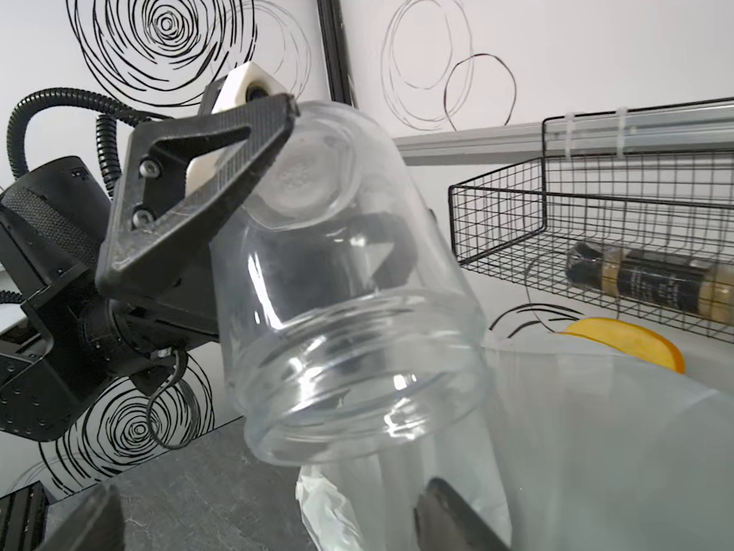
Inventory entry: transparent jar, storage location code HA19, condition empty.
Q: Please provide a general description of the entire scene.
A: A black robotic arm holds a clear, empty jar tilted with its mouth downward above a dark grey surface. Behind it is a white wall decorated with black circular line patterns, along with a black wire basket containing a dark cylindrical container with tan bands. A translucent whitish object and a yellow-orange object are visible on the right.
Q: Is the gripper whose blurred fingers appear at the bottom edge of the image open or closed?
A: The gripper at the bottom edge is open, as its two fingers are clearly apart.
Q: Which has the lower depth value, the spot at pixel (728, 460) or the dark-capped shaker at (659, 282)?
A: The nearer one is the spot at pixel (728, 460).
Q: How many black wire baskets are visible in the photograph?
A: There is one black wire basket visible.
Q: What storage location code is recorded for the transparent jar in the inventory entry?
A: The recorded storage location code is HA19.
